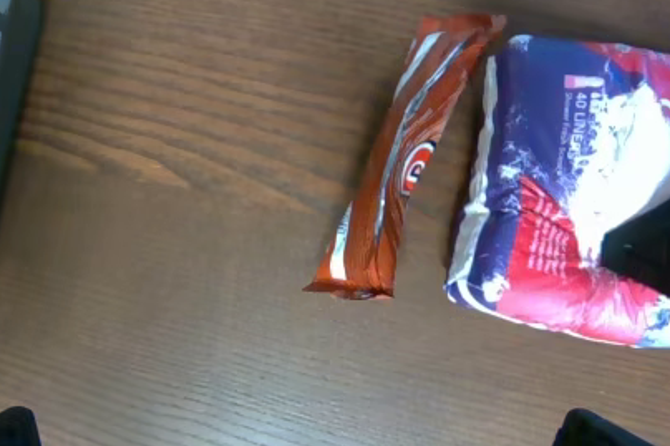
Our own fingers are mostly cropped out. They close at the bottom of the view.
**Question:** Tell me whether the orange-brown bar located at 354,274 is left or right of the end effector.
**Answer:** Right.

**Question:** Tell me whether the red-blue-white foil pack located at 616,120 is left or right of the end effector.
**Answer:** Right.

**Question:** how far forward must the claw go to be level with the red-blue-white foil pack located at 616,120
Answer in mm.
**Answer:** 173 mm.

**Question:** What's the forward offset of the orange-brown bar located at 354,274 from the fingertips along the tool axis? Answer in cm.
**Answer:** 16.5 cm.

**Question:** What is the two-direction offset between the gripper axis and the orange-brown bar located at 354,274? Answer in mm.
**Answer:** Right 30 mm, down 57 mm.

